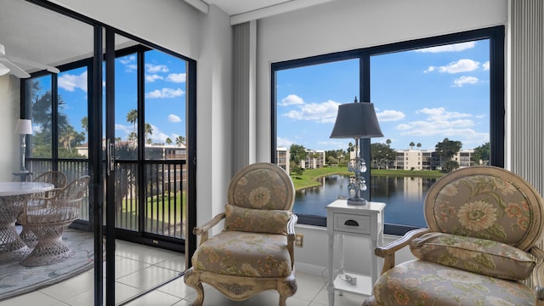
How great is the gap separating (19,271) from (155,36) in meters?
1.90

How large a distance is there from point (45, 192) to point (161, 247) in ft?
5.16

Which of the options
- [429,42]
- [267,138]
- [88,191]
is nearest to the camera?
[88,191]

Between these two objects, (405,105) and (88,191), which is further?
(405,105)

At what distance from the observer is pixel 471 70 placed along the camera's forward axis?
2352mm

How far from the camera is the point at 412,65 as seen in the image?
255 cm

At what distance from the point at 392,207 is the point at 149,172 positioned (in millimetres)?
2389

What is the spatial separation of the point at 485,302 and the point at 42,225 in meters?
2.42

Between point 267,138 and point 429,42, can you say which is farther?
point 267,138

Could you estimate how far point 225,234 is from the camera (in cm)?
222

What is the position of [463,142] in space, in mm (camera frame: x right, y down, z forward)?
(1589, -88, 2375)

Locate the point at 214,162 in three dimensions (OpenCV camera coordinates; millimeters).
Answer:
(-576, 98, 2877)

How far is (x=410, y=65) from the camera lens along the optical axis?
2.56 meters

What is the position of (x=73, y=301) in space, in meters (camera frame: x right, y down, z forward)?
(-1.33, 0.99, 1.92)

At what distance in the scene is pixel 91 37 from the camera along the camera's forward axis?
2.04 meters

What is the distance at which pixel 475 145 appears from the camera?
234 centimetres

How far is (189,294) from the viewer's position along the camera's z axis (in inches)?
92.2

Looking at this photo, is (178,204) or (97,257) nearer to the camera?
(97,257)

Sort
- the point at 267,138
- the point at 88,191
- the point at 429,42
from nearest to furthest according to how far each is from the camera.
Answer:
the point at 88,191 < the point at 429,42 < the point at 267,138

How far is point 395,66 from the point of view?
8.61 feet

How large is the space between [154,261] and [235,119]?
5.49ft

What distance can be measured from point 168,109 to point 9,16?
4.56ft

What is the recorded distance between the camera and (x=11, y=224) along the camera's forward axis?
1640 mm
